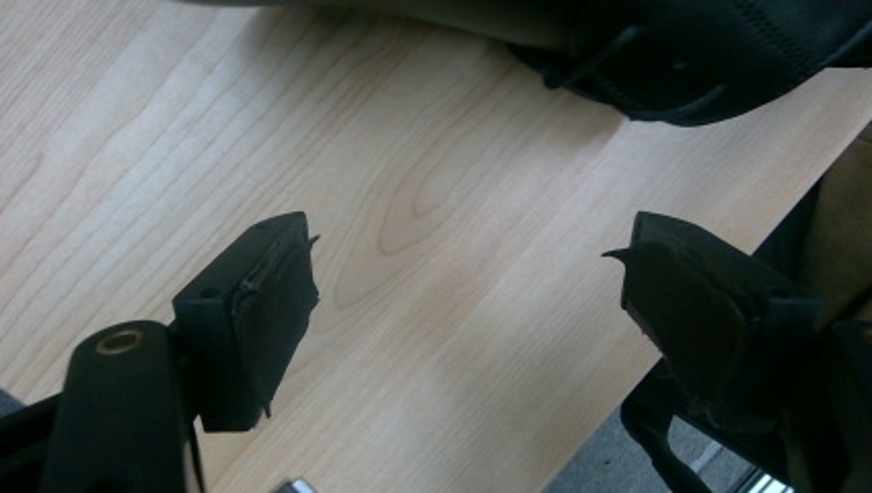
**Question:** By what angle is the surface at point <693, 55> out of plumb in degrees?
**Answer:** 49

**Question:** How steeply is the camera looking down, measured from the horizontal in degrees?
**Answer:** 82

